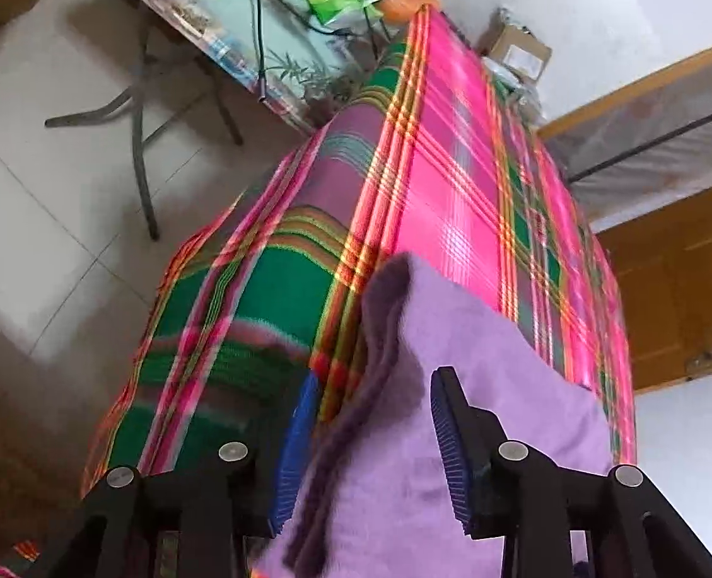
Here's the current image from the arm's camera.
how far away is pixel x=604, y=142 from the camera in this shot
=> Roughly 1493 mm
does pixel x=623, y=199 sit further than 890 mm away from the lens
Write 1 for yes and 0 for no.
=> 1
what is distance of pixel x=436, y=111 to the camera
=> Roughly 305 mm
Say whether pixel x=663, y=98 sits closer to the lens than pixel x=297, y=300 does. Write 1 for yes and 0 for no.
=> 0
